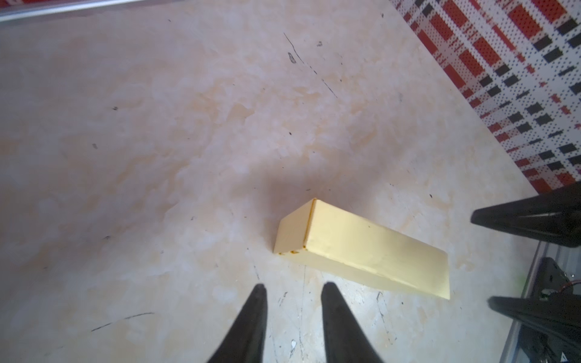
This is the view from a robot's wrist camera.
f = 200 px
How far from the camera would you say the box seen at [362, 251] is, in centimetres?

Roughly 17.2 centimeters from the viewpoint.

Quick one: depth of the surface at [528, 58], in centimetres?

The depth is 44.3 centimeters.

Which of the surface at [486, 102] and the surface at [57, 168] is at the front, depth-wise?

Should be the surface at [57, 168].

